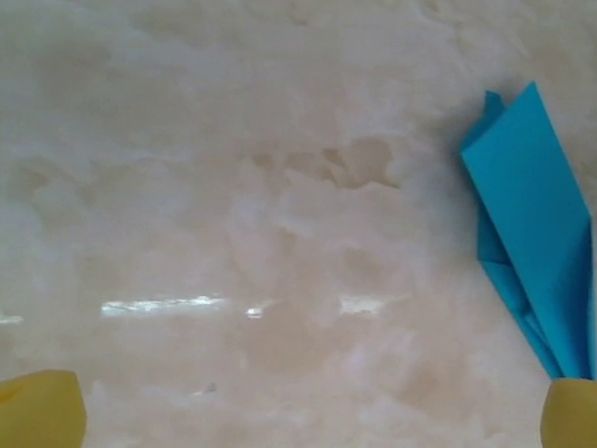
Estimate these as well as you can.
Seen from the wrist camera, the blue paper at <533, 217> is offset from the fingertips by 0.124 m right.
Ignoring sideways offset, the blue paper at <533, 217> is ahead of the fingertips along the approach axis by 0.200 m.
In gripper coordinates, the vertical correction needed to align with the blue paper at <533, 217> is 0.067 m down.
